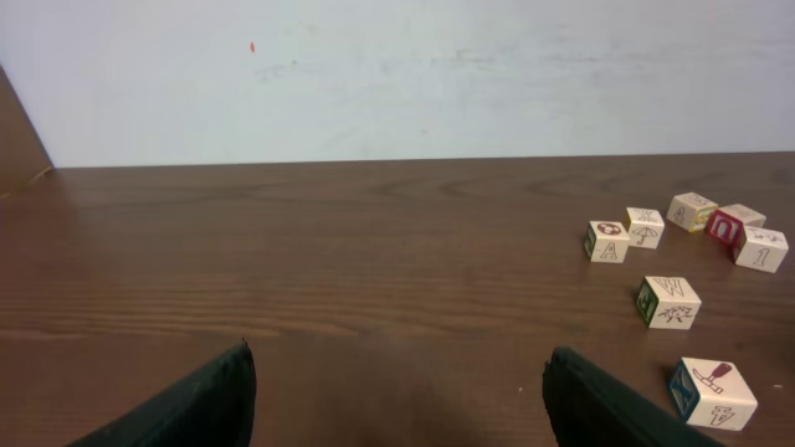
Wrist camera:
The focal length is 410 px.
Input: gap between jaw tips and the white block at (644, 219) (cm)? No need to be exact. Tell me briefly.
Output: Close to 38 cm.
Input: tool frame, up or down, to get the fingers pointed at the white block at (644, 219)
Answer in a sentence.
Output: Move the gripper down.
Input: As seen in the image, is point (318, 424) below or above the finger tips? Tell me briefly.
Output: In the image, point (318, 424) is below the finger tips.
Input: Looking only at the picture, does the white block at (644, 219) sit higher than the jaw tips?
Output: Yes.
